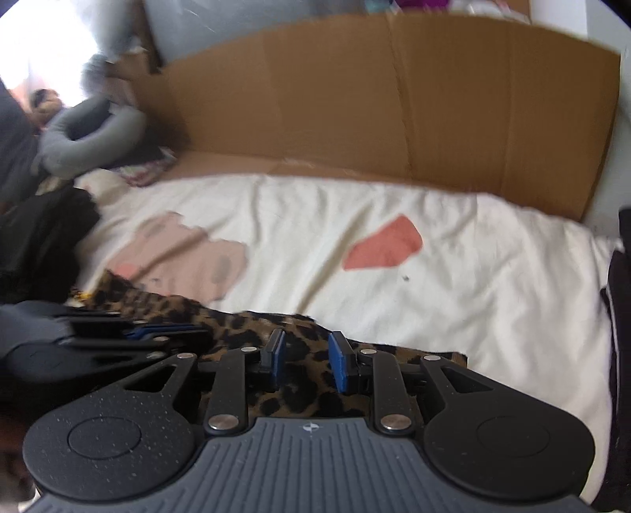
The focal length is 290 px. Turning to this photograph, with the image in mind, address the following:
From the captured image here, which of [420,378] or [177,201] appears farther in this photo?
[177,201]

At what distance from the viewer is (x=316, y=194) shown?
0.337m

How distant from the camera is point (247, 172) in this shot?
0.461 m

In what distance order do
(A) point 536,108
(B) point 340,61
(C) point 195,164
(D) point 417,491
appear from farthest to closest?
(C) point 195,164 > (B) point 340,61 > (A) point 536,108 > (D) point 417,491

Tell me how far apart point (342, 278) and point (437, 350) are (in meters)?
0.101

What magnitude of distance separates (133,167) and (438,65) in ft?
1.904

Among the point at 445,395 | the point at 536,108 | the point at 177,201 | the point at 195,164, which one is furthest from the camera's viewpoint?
the point at 195,164

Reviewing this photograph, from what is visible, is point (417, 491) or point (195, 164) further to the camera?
point (195, 164)

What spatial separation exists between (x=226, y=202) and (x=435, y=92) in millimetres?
282

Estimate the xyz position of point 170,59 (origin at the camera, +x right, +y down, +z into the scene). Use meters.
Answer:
(-0.306, -0.451, 0.462)

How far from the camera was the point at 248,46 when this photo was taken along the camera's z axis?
33.9cm

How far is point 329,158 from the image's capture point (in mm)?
409

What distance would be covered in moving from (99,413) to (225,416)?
0.031 m

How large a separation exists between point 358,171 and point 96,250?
410mm

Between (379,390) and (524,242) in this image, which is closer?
(379,390)

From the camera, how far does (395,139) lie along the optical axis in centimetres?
32.0

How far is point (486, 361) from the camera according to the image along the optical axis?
168 mm

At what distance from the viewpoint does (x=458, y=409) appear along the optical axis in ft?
0.182

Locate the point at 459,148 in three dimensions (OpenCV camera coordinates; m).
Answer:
(0.167, -0.131, 0.275)

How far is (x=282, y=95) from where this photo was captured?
0.375m

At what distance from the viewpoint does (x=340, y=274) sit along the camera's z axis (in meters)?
0.249

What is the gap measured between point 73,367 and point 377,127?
1.213 feet

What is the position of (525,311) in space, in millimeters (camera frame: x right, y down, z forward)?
(167, 36, 179)
